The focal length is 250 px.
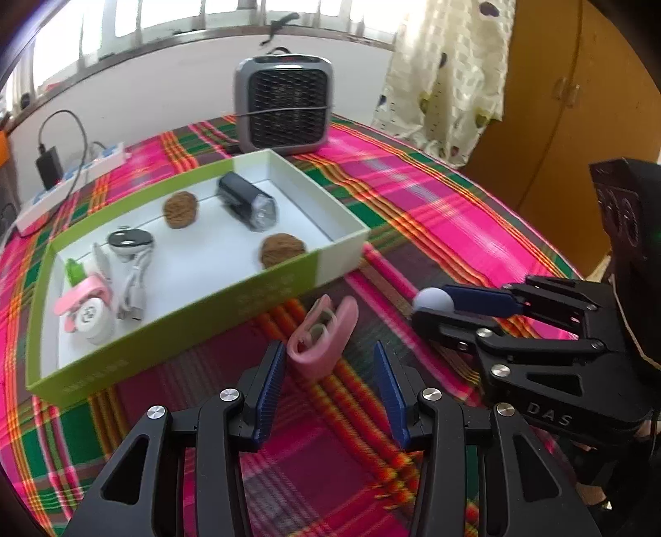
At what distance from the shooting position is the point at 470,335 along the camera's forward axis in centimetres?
11.1

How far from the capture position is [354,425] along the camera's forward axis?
11.2 centimetres

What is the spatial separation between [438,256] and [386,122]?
2.205ft

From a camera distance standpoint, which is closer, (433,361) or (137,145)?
(433,361)

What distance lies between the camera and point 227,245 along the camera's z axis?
0.586 ft

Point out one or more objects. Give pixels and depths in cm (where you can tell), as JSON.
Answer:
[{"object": "green-and-white box", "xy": [124, 355], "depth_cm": 9.4}, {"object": "pink oblong case", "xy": [324, 336], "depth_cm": 12.2}, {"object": "black bike light", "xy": [248, 203], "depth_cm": 17.5}, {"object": "charger", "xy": [49, 167]}]

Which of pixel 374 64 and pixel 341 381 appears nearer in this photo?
pixel 341 381

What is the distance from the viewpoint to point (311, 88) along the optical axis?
0.742 ft

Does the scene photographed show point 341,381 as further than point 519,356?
Yes

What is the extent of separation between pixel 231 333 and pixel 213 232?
0.300 ft

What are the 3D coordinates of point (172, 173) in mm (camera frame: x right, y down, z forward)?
(-196, -134, 251)

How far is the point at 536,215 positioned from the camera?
0.709m

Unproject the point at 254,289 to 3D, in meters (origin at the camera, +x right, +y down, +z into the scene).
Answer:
(-0.038, 0.004, 0.125)

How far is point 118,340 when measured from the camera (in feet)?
0.284

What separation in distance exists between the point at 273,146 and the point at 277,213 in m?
0.131

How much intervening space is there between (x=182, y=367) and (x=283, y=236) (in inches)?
3.94

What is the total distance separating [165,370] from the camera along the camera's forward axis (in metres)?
0.115

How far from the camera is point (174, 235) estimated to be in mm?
180
